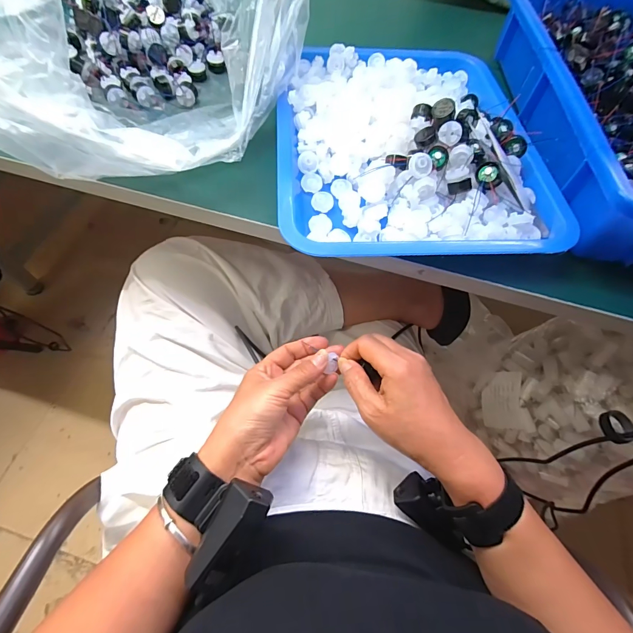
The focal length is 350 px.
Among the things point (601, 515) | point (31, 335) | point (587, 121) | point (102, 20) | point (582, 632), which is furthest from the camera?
point (31, 335)

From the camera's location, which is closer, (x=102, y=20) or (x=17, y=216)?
(x=102, y=20)

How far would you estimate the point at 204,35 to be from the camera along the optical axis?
446 mm

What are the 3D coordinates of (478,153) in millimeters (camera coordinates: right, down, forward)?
(155, -155, 332)

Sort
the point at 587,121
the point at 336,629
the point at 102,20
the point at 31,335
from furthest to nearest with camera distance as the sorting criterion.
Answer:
the point at 31,335 > the point at 102,20 > the point at 587,121 > the point at 336,629

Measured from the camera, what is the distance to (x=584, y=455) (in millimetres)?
515

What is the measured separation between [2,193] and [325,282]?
1.092 meters

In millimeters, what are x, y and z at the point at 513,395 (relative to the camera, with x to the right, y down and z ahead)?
(332, 133, 587)

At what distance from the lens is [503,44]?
0.463 metres

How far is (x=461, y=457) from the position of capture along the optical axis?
26.7 cm

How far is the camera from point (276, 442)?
29.5 cm

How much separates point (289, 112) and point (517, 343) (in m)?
0.553

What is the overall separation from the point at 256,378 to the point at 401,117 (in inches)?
11.92

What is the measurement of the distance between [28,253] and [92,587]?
3.842 ft

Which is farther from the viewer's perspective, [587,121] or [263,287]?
[263,287]

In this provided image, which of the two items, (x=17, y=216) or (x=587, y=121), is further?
(x=17, y=216)

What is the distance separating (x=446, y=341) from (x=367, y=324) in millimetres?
129

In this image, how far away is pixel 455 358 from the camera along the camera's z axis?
691 mm

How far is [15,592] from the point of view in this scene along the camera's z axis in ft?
0.917

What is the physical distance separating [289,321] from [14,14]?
37.8cm

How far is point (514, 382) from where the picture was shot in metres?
0.597

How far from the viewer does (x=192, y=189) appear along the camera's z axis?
362 millimetres

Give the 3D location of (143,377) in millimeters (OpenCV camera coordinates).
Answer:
(-200, 71, 404)
